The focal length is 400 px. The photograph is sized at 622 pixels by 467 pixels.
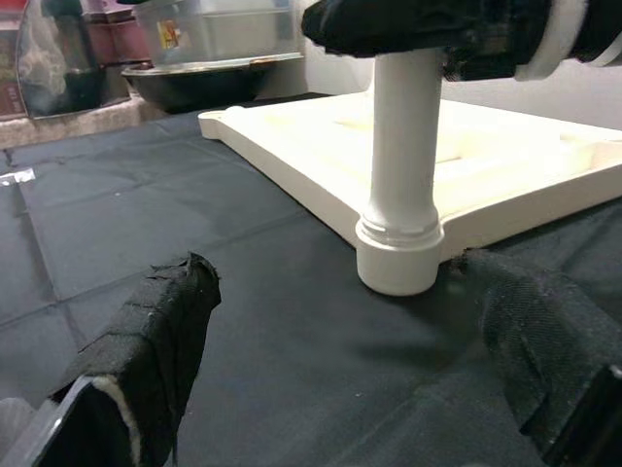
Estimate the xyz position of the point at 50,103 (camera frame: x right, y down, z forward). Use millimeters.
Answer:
(-621, -303, 928)

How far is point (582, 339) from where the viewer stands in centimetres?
6.4

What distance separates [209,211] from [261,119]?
238 millimetres

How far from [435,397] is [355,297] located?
0.274 feet

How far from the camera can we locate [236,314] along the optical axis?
24.6cm

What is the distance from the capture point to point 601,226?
0.312 metres

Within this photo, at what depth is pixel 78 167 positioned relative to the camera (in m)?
0.533

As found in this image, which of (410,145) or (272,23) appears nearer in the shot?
(410,145)

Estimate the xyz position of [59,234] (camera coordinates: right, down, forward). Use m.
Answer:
(-0.231, 0.003, 0.359)

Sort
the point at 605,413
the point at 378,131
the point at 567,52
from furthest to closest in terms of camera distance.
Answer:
the point at 378,131 > the point at 567,52 > the point at 605,413

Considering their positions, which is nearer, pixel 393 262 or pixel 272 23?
pixel 393 262

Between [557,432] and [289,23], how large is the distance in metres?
0.984

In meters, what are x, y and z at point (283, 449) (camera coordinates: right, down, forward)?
(-0.013, 0.092, 0.167)

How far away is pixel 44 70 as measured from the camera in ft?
2.997

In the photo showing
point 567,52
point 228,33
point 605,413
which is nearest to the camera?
point 605,413

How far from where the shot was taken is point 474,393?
0.186 metres

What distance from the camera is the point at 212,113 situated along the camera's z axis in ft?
1.960

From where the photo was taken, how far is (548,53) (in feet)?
0.567

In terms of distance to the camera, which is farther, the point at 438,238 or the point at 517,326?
the point at 438,238

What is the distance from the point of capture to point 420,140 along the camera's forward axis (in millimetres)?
210

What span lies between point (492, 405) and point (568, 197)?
20.5cm
